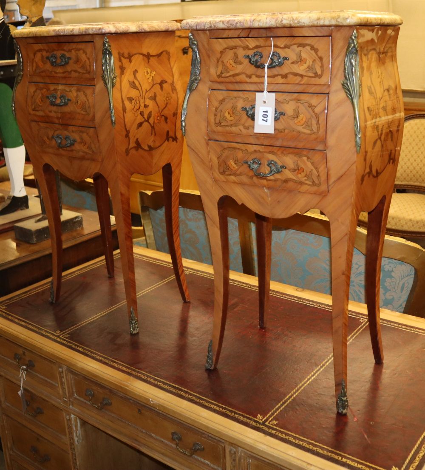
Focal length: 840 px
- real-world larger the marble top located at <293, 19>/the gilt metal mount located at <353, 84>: The marble top
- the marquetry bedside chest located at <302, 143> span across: 0.4 meters
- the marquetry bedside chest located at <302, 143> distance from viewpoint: 1.6 meters
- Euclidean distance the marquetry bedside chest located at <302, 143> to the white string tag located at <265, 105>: 0.1 meters
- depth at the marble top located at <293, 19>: 1.5 meters
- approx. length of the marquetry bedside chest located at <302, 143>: 0.8 meters
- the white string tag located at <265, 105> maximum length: 0.2 meters
